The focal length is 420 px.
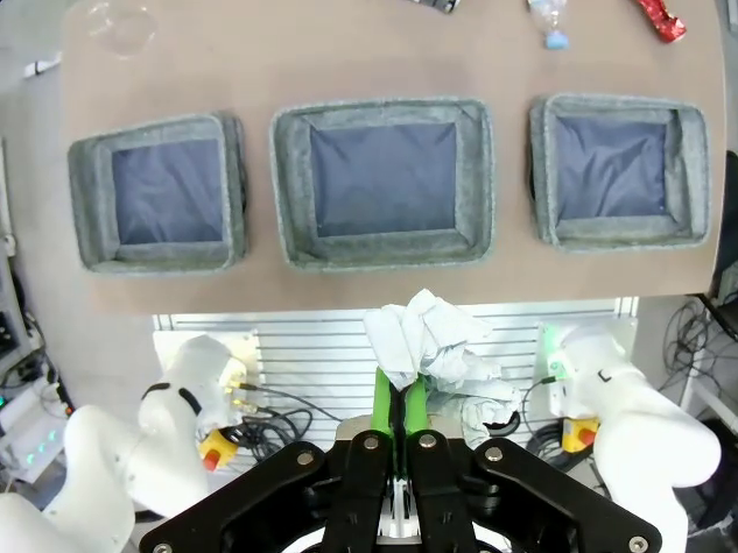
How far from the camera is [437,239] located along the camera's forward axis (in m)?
0.619

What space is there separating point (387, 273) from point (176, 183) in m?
0.365

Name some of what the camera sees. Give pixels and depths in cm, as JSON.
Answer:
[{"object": "wad", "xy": [429, 340], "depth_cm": 13.4}]

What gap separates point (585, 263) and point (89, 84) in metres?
0.901

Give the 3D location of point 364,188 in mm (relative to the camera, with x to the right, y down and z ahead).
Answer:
(-7, -129, 603)

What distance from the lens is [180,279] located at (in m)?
0.667

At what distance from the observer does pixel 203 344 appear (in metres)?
0.846

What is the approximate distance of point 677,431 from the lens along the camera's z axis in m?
0.462

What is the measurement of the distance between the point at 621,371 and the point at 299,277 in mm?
587

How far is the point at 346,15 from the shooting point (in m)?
0.530

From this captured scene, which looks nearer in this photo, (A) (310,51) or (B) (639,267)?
(A) (310,51)

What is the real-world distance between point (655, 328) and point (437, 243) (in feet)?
5.194

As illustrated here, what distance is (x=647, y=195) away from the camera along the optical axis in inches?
22.70

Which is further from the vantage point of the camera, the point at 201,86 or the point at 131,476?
the point at 201,86

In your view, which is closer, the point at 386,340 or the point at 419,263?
the point at 386,340

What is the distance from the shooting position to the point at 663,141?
21.41 inches

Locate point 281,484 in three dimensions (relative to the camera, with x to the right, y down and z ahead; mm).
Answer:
(-21, 51, 92)

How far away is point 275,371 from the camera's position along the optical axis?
0.875 m
